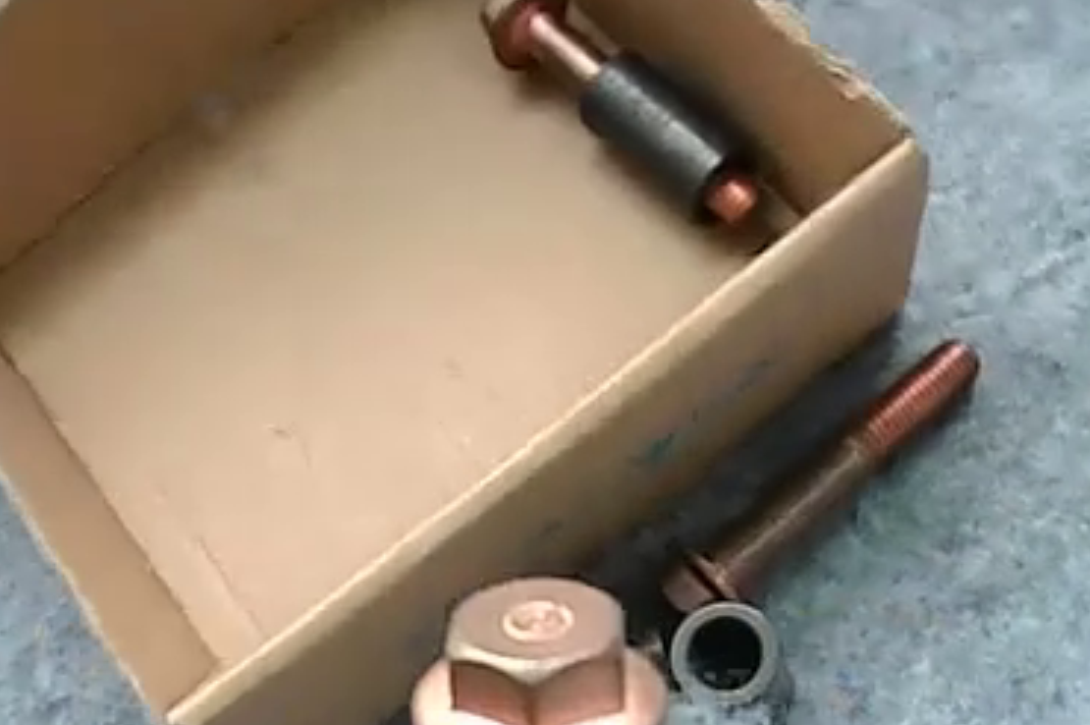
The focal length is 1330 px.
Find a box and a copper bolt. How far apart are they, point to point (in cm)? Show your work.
Box: at (316, 340), depth ≈ 27.9 cm
Copper bolt: at (729, 570), depth ≈ 23.8 cm
Difference across the image ≈ 9.5 cm
Depth difference = 27.9 - 23.8 = 4.1 cm
Straight-line distance = √(difference across the image² + depth difference²) = √(9.5² + 4.1²) = 10.3 cm
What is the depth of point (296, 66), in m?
0.301
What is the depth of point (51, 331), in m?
0.293
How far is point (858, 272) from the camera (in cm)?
22.7
